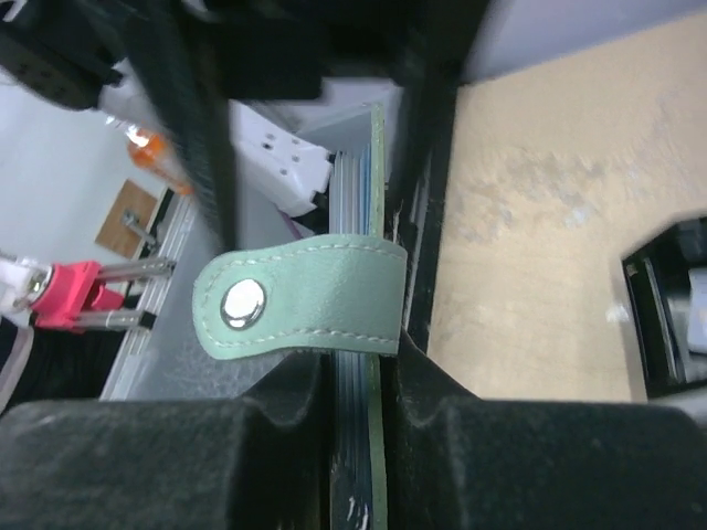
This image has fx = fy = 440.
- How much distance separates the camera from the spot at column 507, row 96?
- ~55.3 cm
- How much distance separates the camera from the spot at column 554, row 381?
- ~37.9 cm
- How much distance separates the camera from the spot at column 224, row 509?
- ~3.5 cm
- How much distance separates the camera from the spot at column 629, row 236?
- ~39.6 cm
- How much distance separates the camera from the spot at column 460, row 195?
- ~52.7 cm
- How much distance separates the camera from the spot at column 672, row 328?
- ~31.5 cm
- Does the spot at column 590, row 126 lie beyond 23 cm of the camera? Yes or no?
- Yes
